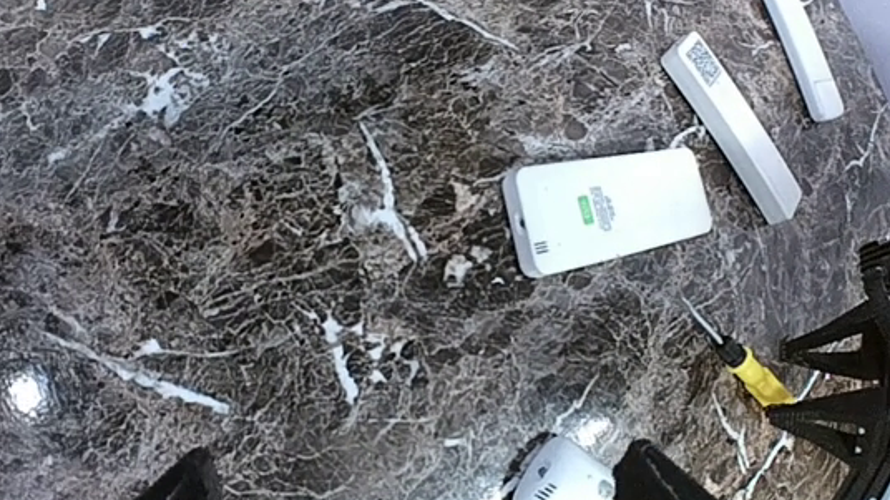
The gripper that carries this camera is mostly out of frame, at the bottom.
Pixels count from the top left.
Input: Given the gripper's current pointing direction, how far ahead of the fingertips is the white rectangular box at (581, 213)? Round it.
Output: 19 centimetres
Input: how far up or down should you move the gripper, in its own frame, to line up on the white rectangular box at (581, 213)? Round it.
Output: Down 4 centimetres
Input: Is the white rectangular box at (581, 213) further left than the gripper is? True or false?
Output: False
